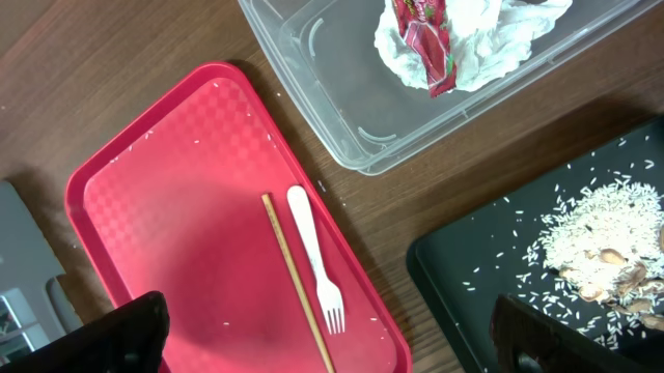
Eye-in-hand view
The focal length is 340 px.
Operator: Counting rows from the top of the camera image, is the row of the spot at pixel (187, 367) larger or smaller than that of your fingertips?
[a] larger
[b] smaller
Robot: a
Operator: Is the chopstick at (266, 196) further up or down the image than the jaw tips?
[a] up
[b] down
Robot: a
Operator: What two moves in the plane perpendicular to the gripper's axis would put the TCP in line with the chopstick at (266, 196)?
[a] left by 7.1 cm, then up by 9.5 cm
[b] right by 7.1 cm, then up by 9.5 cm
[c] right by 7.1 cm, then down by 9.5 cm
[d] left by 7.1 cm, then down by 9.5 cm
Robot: d
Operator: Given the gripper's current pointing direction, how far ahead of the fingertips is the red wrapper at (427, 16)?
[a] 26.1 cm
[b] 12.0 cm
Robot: a
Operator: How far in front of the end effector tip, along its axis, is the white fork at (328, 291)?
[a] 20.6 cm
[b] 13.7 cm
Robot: a
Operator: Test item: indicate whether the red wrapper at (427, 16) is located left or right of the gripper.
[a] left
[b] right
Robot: b
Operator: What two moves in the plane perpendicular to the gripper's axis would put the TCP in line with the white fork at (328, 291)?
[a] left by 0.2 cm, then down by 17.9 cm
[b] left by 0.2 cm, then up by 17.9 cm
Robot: a
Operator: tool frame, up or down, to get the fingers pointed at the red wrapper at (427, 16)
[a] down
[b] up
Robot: b
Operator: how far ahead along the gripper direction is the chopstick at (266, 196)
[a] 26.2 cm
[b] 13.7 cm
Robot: a
